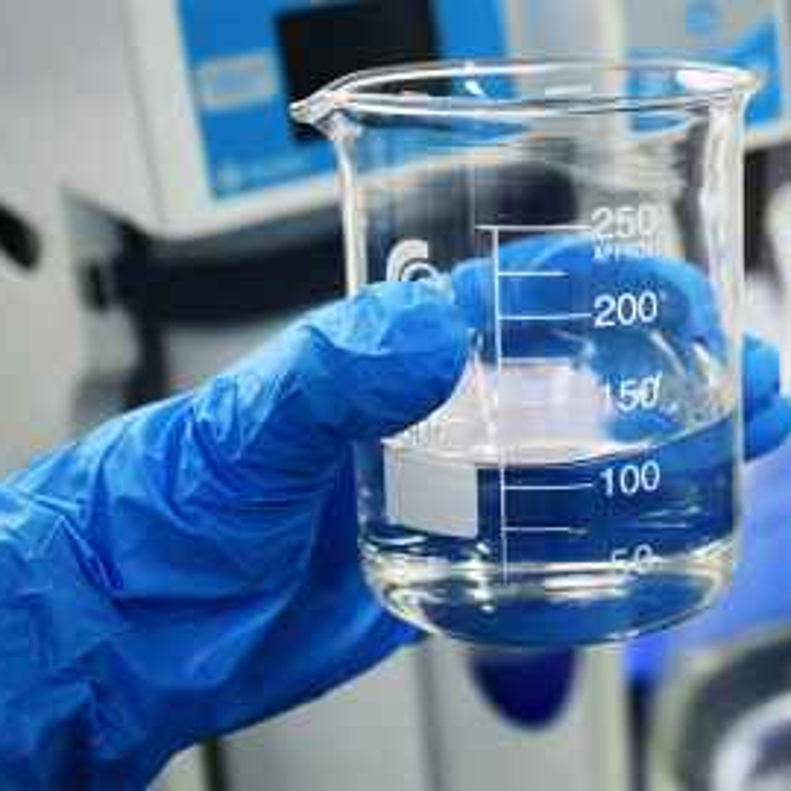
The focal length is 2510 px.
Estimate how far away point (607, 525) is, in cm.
41.1
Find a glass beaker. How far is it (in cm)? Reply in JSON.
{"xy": [552, 338], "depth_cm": 41.4}
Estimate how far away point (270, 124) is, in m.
0.479
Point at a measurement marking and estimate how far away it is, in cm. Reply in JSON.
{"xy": [499, 402], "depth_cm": 41.9}
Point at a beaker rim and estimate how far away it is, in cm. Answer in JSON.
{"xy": [525, 106], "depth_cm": 38.3}
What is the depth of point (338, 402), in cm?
40.8
